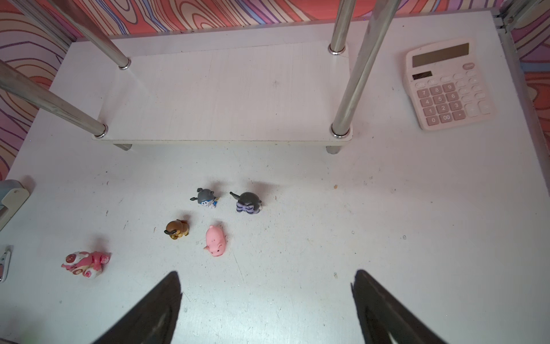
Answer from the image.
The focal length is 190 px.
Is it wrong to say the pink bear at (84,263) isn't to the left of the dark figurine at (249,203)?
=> Yes.
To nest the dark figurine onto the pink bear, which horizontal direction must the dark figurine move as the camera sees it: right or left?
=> Left.
